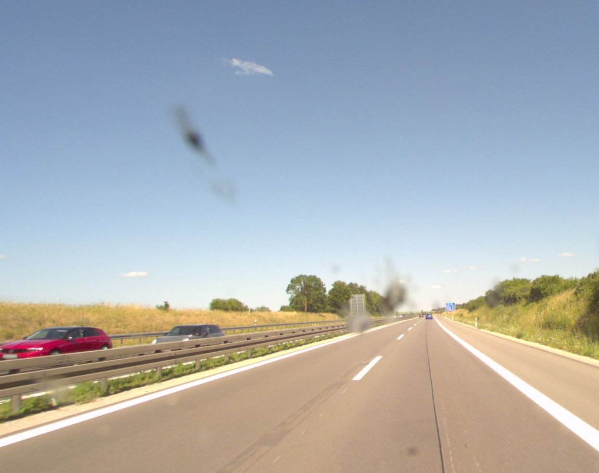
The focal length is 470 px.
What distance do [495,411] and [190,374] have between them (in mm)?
9023

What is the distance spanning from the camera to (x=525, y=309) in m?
41.2

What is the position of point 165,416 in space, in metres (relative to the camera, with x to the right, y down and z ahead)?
(-2.00, 2.79, 7.67)

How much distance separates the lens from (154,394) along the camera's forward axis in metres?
9.85

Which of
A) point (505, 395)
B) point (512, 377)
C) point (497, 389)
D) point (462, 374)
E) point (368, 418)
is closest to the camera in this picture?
point (368, 418)

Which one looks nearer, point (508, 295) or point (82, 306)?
point (82, 306)

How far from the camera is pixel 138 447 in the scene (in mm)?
5830

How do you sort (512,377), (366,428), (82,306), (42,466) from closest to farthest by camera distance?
(42,466)
(366,428)
(512,377)
(82,306)

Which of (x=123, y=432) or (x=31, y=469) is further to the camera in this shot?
(x=123, y=432)

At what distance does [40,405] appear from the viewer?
8870mm

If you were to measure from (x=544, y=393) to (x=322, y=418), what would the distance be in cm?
426

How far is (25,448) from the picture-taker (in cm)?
619

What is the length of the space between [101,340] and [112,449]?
17.6 metres

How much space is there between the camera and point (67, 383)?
29.5 ft

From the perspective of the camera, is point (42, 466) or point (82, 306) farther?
point (82, 306)

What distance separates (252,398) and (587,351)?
12.6 metres

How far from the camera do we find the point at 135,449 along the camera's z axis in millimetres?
5739

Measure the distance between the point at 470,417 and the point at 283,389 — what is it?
15.2ft

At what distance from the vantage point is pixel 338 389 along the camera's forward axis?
9.47 meters

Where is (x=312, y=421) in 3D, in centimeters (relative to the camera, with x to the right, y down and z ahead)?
(19, 259, 648)

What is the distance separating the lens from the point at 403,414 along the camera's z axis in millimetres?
6594

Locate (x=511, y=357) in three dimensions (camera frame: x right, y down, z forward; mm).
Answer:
(7063, 3942, 14169)

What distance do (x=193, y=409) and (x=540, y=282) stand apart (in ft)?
137
